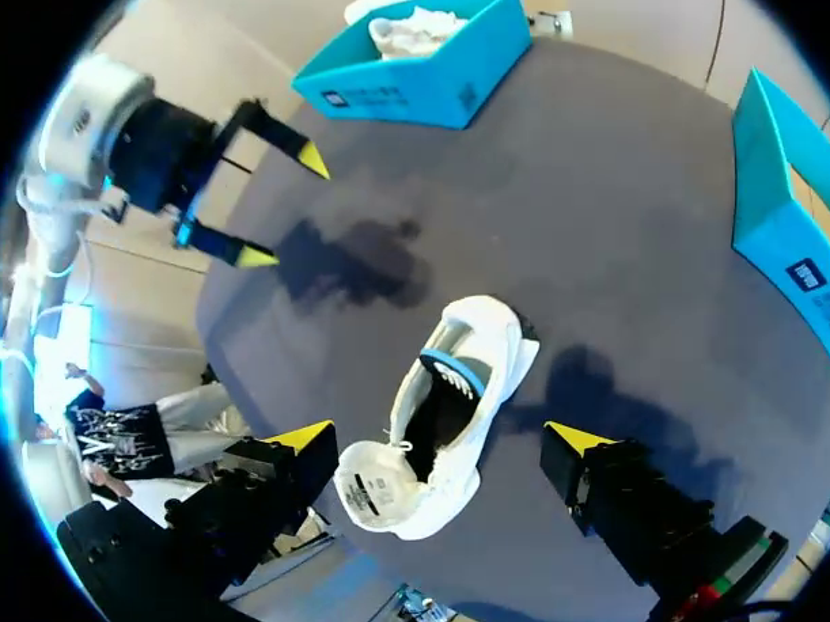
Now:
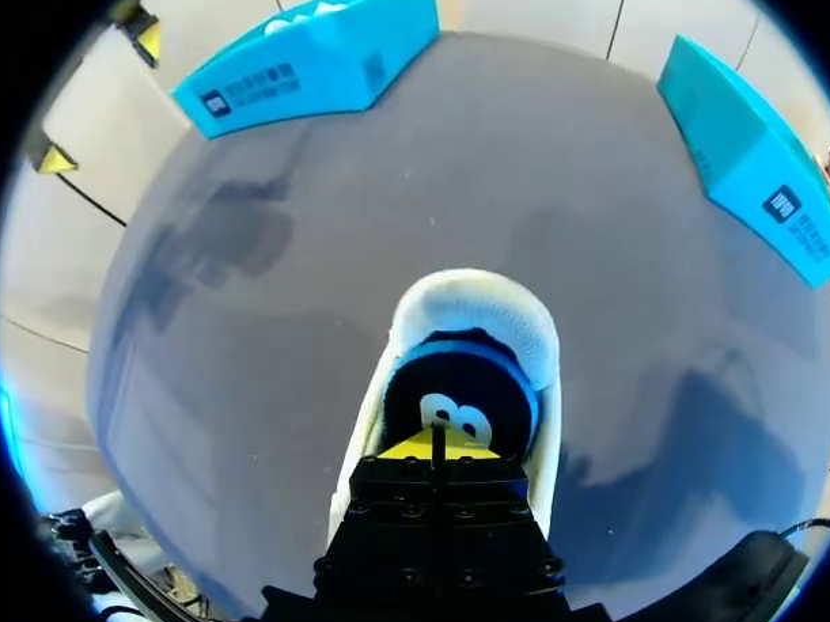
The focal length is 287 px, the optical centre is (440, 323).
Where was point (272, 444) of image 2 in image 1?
[370, 355]
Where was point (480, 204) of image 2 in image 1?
[526, 230]
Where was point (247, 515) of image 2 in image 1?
[338, 398]
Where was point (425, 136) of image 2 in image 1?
[501, 165]
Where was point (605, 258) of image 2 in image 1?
[602, 284]
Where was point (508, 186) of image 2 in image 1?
[549, 219]
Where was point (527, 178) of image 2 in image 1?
[565, 214]
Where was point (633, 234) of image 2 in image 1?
[634, 270]
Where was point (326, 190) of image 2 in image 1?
[427, 198]
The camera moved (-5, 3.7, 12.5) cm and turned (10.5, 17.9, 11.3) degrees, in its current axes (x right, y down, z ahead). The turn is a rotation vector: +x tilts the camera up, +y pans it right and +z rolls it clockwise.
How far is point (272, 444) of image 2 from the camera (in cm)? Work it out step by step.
Match in image 1: (370, 355)
Lens distortion: too large to triangulate
Depth ≈ 17.5 cm
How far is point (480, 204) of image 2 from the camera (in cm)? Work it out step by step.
Match in image 1: (526, 230)
Lens distortion: too large to triangulate
Depth ≈ 20.8 cm
